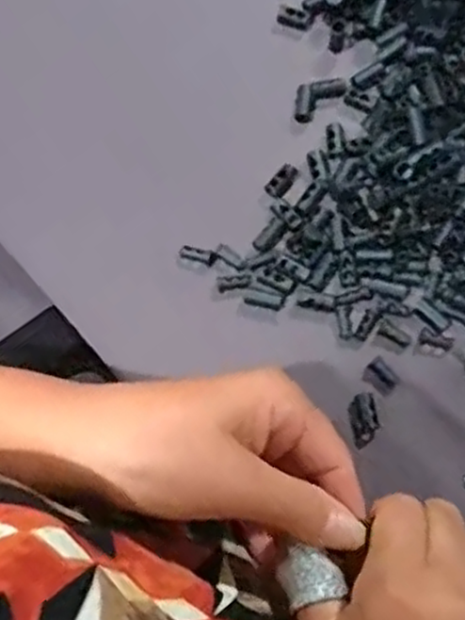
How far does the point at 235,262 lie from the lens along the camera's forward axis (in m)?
0.37

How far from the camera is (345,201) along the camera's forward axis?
36.9cm

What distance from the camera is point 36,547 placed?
0.21 metres

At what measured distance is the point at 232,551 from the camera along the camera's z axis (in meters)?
0.31

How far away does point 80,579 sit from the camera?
21.2 cm

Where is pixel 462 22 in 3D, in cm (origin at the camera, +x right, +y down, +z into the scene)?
(12.3, -15.2, 38.6)

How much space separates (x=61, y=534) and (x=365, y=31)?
0.32 metres

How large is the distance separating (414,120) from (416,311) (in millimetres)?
95

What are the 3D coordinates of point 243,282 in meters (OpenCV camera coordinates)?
(0.006, -0.013, 0.366)

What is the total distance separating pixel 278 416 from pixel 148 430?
51 millimetres

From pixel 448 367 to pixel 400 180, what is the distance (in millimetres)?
97

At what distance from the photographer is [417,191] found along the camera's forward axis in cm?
36.0

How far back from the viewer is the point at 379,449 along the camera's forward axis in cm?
34.1

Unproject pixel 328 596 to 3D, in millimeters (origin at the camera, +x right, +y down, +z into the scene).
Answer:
(38, 112, 269)

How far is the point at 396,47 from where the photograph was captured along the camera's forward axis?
40.1 cm

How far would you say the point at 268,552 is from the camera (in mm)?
311

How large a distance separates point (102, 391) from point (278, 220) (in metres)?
0.14

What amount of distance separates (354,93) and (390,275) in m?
0.10
